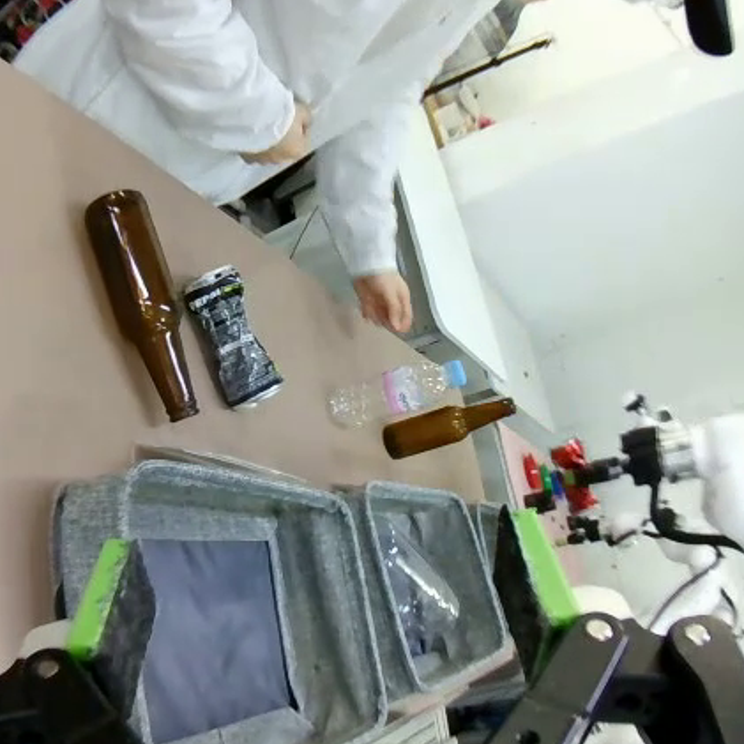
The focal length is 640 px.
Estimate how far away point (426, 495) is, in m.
0.751
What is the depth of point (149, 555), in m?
0.451
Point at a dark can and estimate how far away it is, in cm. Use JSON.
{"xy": [232, 334], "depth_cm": 59.2}
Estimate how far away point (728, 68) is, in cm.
187.0
